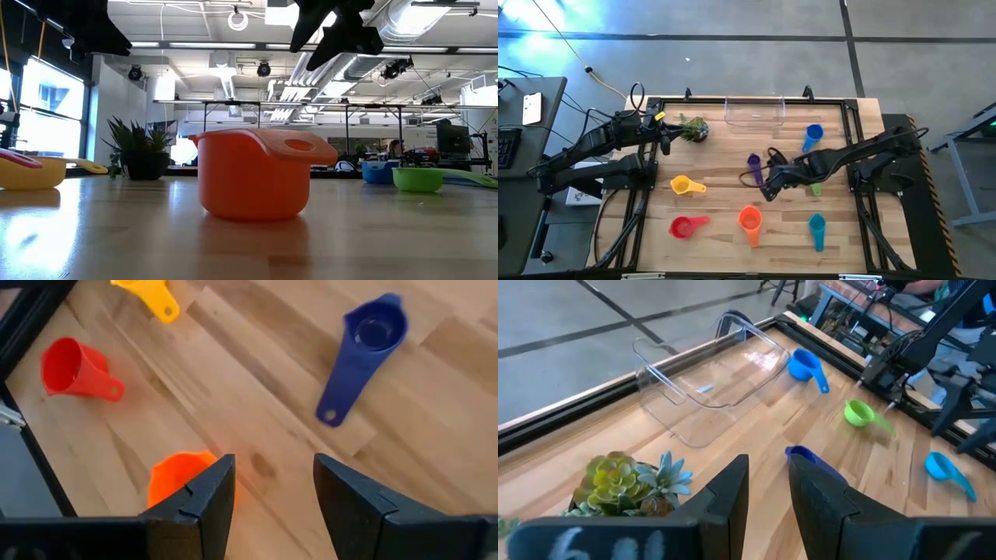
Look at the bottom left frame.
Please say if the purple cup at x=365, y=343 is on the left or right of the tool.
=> Right
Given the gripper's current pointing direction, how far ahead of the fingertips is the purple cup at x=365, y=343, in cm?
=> 16.8 centimeters
